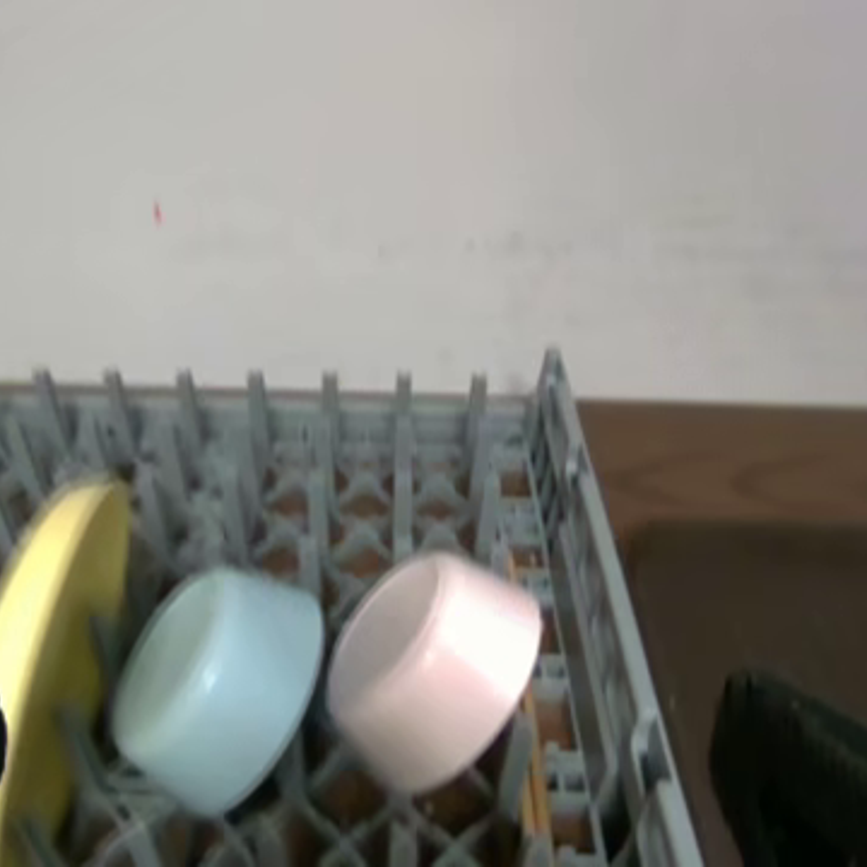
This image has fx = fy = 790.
Lateral offset, tool tip to the small white bowl at (220, 675) in mm?
Left by 54 mm.
What distance is the small white bowl at (220, 675) from the camera at in mm?
337 mm.
